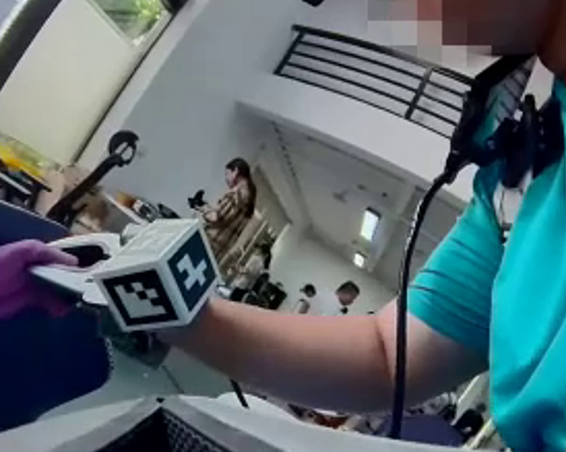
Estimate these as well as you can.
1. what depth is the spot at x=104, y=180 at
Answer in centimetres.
234.7 cm from the camera.
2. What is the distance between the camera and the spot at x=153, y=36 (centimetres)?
Somewhere near 242.1 cm.
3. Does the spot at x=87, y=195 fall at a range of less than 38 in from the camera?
no
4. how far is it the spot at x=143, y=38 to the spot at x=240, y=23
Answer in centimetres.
roughly 102.6 cm
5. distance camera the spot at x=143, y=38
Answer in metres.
Roughly 2.381 m from the viewpoint.
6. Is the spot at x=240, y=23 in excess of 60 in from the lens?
yes
